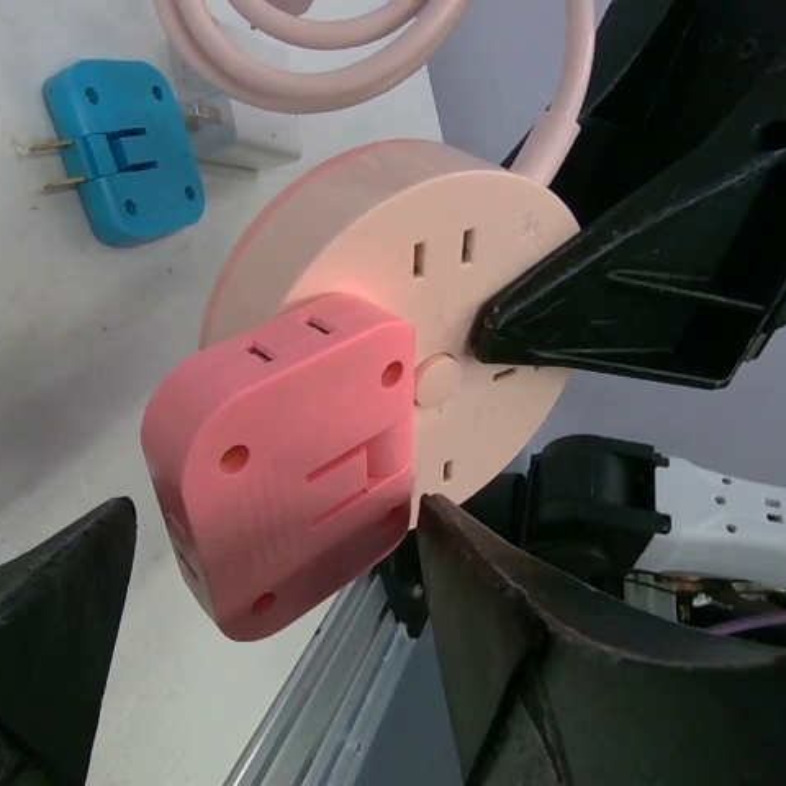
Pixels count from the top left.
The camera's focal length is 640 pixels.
Q: If a line-scan sensor read this frame column by column starting from the left edge, which would it capture first, the blue plug @ column 123, row 143 or the red-pink plug @ column 279, row 433?
[1] the blue plug
[2] the red-pink plug
A: 1
Q: Suppose you skip the red-pink plug @ column 279, row 433 except when it is farther from the camera than the blue plug @ column 123, row 143. Do you skip the red-pink plug @ column 279, row 433?
[1] yes
[2] no
A: 1
Q: Were both items moved onto the same ray from the camera without changing their distances, which would be the occluded one, the blue plug @ column 123, row 143 or the red-pink plug @ column 279, row 433?
[1] the blue plug
[2] the red-pink plug
A: 1
Q: A person stands in front of the camera, facing it. Which of their hands, left or right, is nearer to the blue plug @ column 123, row 143?
[1] left
[2] right
A: 2
